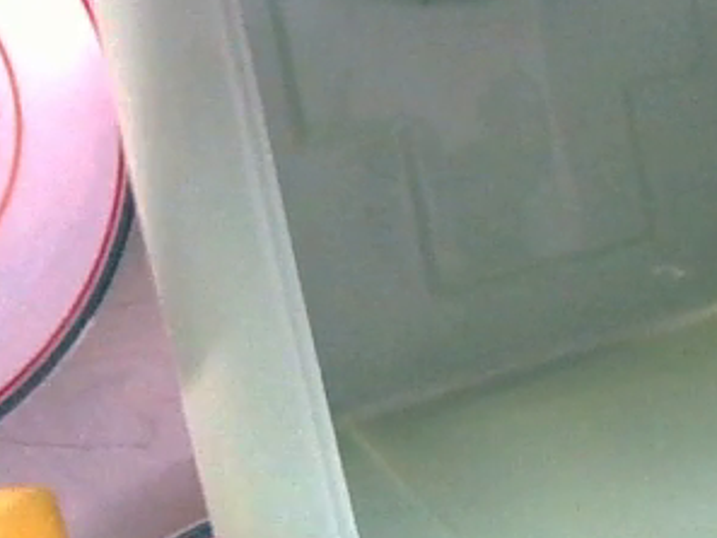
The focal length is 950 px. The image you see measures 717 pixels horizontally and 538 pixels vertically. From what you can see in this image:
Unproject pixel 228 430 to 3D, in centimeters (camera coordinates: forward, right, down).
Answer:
(10.1, -1.3, 1.6)

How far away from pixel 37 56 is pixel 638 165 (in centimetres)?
19.5

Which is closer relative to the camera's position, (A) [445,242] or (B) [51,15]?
(B) [51,15]

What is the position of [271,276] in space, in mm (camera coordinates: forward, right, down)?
(101, -9, 1)

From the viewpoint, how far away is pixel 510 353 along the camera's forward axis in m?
0.316

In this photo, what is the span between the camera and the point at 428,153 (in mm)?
302

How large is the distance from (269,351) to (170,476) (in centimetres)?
20.1

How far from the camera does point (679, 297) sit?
332 mm

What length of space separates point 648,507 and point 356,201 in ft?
0.418

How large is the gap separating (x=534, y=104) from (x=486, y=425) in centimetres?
10.6

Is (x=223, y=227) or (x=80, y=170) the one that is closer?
(x=223, y=227)

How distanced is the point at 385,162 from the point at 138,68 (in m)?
0.205

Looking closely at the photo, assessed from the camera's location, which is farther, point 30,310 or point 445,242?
point 445,242

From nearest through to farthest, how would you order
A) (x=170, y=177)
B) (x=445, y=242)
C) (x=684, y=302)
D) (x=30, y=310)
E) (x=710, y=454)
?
1. (x=170, y=177)
2. (x=710, y=454)
3. (x=30, y=310)
4. (x=445, y=242)
5. (x=684, y=302)

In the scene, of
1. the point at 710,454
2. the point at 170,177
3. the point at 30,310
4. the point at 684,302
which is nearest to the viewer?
the point at 170,177

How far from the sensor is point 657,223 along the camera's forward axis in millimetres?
326

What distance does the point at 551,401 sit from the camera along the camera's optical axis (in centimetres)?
29.2

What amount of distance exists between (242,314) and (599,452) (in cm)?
17.8

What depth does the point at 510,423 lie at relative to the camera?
0.931 feet

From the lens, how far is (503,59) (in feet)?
0.994

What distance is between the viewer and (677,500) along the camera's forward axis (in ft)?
0.734

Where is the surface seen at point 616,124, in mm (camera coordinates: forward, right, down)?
(319, 90, -50)

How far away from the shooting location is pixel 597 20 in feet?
1.021
